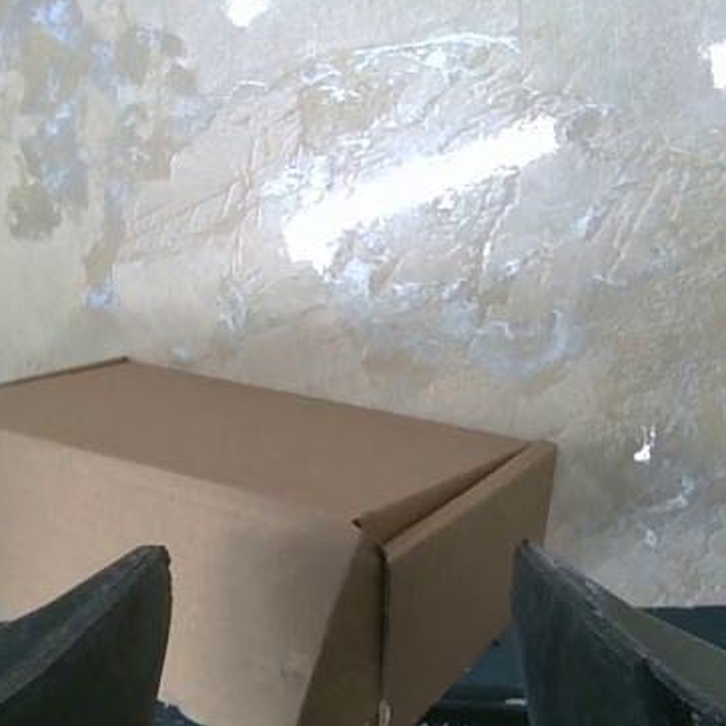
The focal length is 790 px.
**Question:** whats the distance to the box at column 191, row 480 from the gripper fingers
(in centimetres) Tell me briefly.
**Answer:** 4.9 cm in a straight line.

